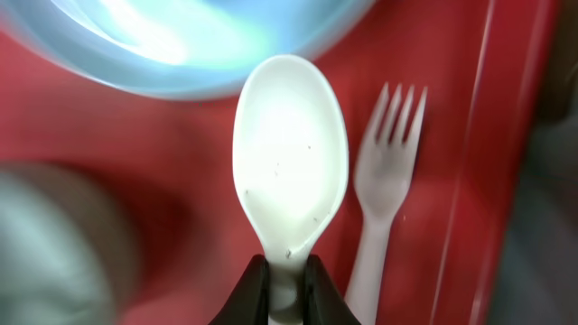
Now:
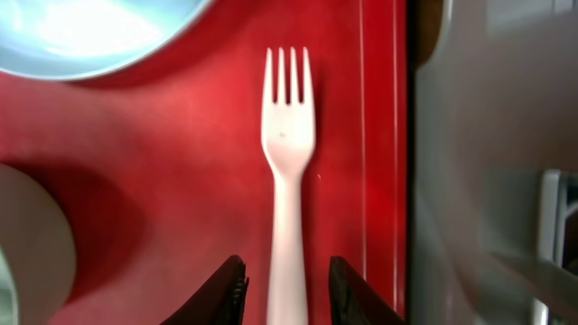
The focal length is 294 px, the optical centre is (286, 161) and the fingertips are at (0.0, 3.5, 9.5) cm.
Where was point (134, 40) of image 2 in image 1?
[239, 56]
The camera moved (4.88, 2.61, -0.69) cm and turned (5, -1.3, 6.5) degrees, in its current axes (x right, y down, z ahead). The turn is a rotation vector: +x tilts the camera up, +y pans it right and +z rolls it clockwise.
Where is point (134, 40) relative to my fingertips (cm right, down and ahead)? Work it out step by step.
Same point in image 1: (239, 56)
Lens distortion: small
Without the rotation = (239, 56) rotated by (-5, 1.3, -6.5) degrees = (237, 90)
Parallax in x = 237 - 134 = 103 px
Pixels from centre = 237 - 286 = -49 px
Depth = (focal length * move right - pixels from centre * move ahead) / parallax = (294 * 4.88 - (-49) * (-0.69)) / 103 = (1434.72 - 33.81) / 103 = 1400.91 / 103 = 13.6 cm
Right of the camera = (x - centre x) * depth / focal length = (134 - 286) * 13.6 / 294 = -7.0 cm
Down from the camera = (y - centre y) * depth / focal length = (40 - 161) * 13.6 / 294 = -5.6 cm
From the fingertips = (right, down, depth) - fingertips = (-7.0, -5.6, 13.6) - (0.0, 3.5, 9.5) = (-7.0, -9.1, 4.1) cm
If I closed now, would that point be between the fingertips? no
